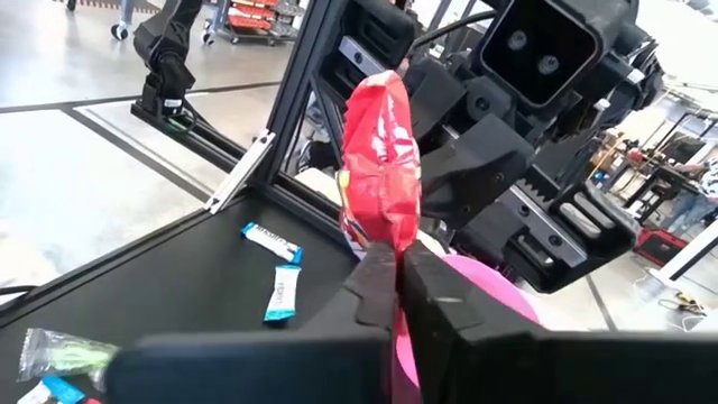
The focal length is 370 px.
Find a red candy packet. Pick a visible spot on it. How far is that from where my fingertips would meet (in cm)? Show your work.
Where the fingertips would meet: at (391, 262), depth ≈ 10.9 cm
Red candy packet: at (379, 173), depth ≈ 10.6 cm
Forward = object depth − fingertip depth = 10.6 − 10.9 = -0.3 cm
Right of the fingertips ≈ -0.4 cm
Down from the fingertips ≈ -2.6 cm
Distance = √(forward² + right² + down²) = √((-0.3)² + (-0.4)² + (-2.6)²) = 2.6 cm
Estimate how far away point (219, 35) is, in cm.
435.9
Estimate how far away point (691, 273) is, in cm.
363.7
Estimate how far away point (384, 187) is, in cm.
10.4
